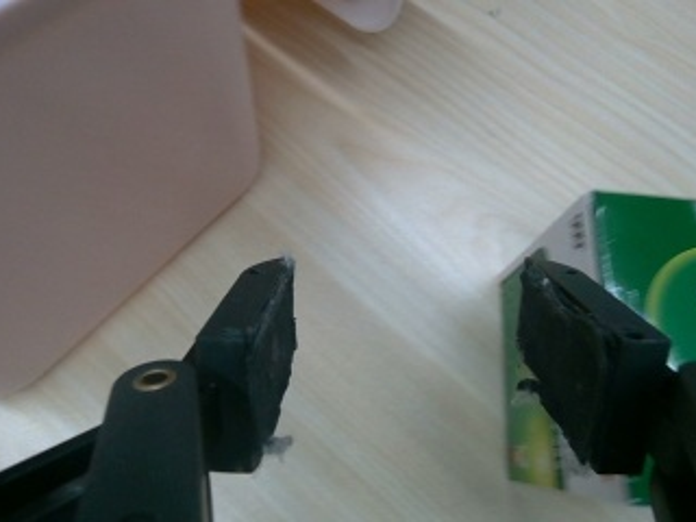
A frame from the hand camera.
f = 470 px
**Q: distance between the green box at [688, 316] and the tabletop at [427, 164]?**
~13.1 cm

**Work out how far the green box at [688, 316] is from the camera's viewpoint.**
~12.4 cm

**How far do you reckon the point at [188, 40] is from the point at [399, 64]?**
~14.6 cm

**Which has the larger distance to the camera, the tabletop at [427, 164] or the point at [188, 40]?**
the tabletop at [427, 164]

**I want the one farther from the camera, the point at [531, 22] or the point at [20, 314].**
the point at [531, 22]

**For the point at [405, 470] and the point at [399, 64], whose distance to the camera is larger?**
the point at [399, 64]

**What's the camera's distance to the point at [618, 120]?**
~24.4 cm

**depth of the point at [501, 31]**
~26.2 cm

